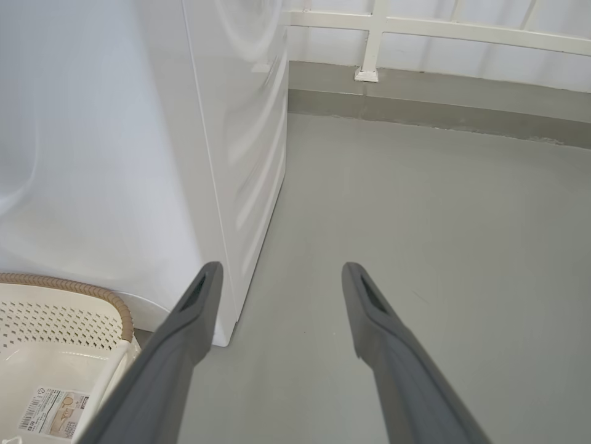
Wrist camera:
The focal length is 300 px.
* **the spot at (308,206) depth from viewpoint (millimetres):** 627
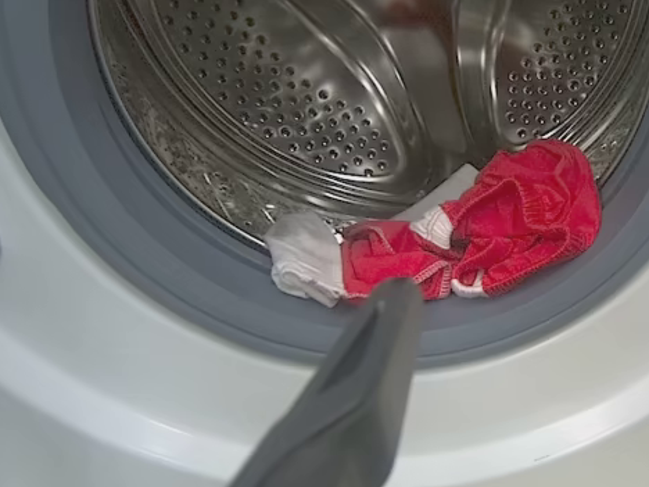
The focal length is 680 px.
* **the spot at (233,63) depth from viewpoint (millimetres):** 629
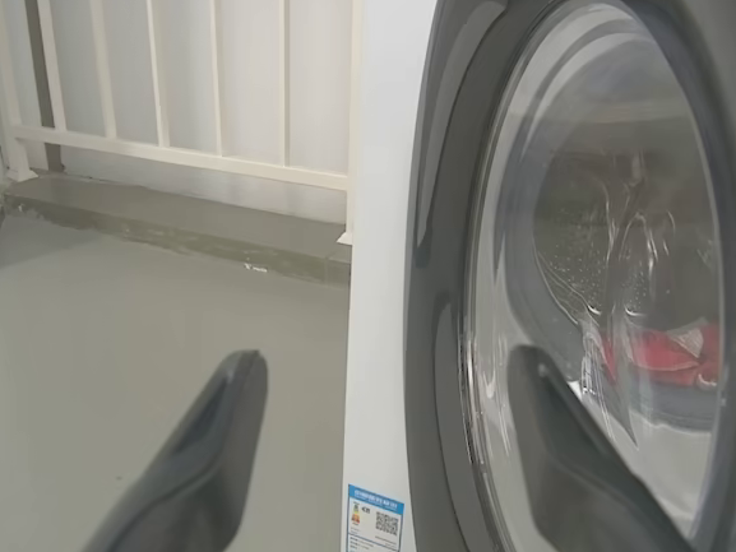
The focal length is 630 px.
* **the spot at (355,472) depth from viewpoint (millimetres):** 668
